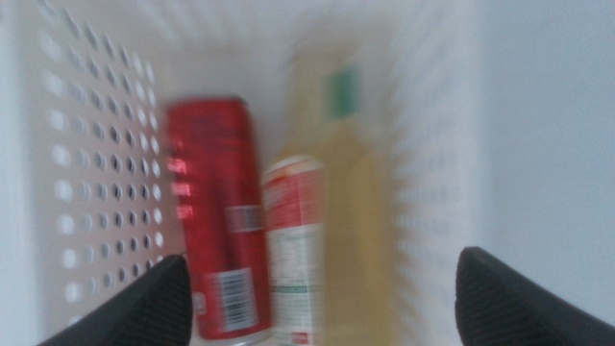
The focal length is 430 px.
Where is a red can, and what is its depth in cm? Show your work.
Pixel: (212, 162)
Opposite edges: (183, 227), (261, 214)
Apparent size = √((261 - 183)² + (227 - 214)²) = 79 px
Physical size ≈ 4.4 cm
Depth = focal length × physical size / apparent size = 430 × 4.4 / 79 = 23.9 cm
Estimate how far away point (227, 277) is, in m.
0.242
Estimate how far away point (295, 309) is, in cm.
24.1
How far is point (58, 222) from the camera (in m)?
0.178
